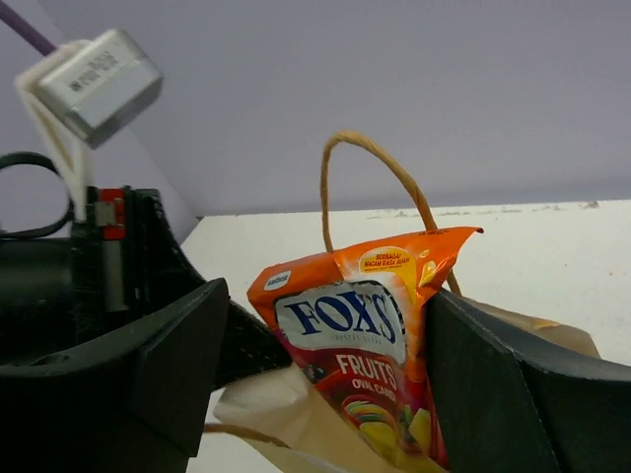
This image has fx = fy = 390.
I want to know how far the red-yellow packet is from the camera. [centimetres] Use a full sentence.
The distance from the camera to the red-yellow packet is 15.3 cm.
How far apart sideways are the gripper tips and the red-yellow packet, and in what direction? [centimetres] Use a full sentence.
The lateral move that lines the hand up with the red-yellow packet is 0.9 cm right.
